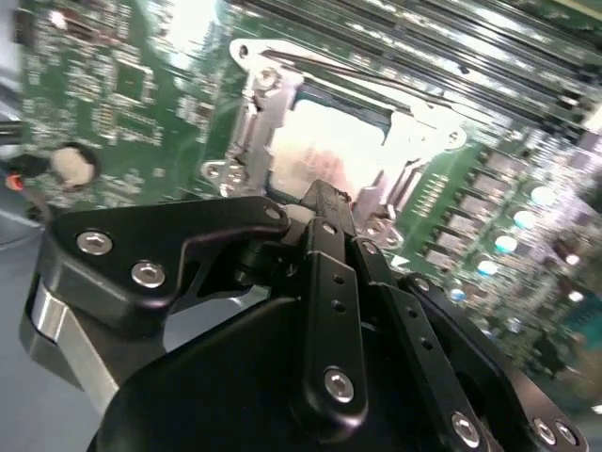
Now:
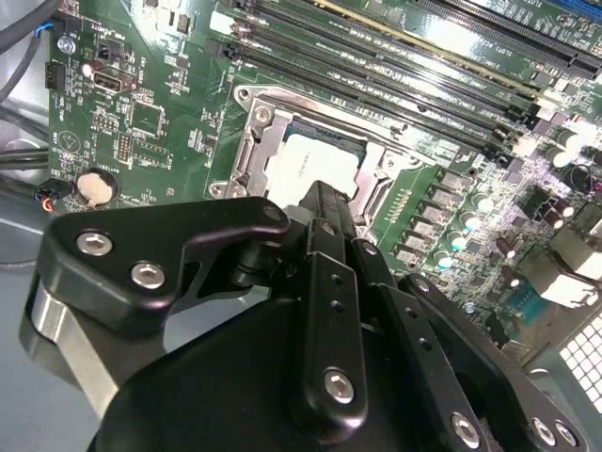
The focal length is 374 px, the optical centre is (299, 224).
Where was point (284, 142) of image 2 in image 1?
[292, 111]
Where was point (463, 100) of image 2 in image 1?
[519, 57]
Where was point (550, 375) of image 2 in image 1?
out of view
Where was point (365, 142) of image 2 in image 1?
[392, 112]
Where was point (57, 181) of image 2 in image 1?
[31, 157]
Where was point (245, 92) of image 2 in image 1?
[244, 49]
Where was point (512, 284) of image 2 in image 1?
[570, 299]
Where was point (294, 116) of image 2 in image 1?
[305, 78]
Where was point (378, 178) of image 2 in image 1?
[407, 159]
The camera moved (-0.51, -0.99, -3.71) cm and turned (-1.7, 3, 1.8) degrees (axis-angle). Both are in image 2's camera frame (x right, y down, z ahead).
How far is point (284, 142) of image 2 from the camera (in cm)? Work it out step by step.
Same point in image 1: (292, 111)
Lens distortion: small
Without the rotation = (292, 111) rotated by (1.7, -3, -1.8) degrees = (268, 99)
Parallax in y = 99 - 142 = -43 px
Pixels from centre = 99 - 224 = -125 px
Depth = (focal length · move down - pixels from centre · move ahead) / parallax = (374 · (-0.99) - (-125) · (-3.71)) / (-43) = (-370.26 - 463.75) / (-43) = -834.01 / (-43) = 19.4 cm
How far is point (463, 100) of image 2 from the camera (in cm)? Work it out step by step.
Same point in image 1: (519, 57)
Lens distortion: small
Without the rotation = (519, 57) rotated by (1.7, -3, -1.8) degrees = (491, 42)
Parallax in y = 42 - 100 = -58 px
Pixels from centre = 42 - 224 = -182 px
Depth = (focal length · move down - pixels from centre · move ahead) / parallax = (374 · (-0.99) - (-182) · (-3.71)) / (-58) = (-370.26 - 675.22) / (-58) = -1045.48 / (-58) = 18.0 cm
